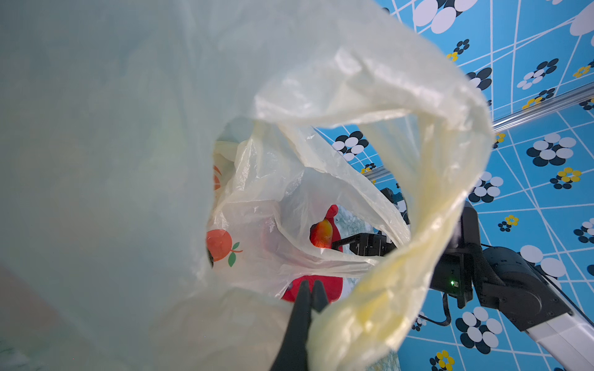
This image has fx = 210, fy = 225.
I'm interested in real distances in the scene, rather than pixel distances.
straight-line distance pixel column 491, row 91 to pixel column 310, row 316: 89 cm
larger camera distance pixel column 310, row 316 or pixel column 458, row 27: pixel column 458, row 27
depth of pixel column 485, row 53: 57 cm
camera-to-pixel column 491, row 91 distance: 67 cm
pixel column 534, row 249 vs pixel column 546, row 313 closest: pixel column 546, row 313
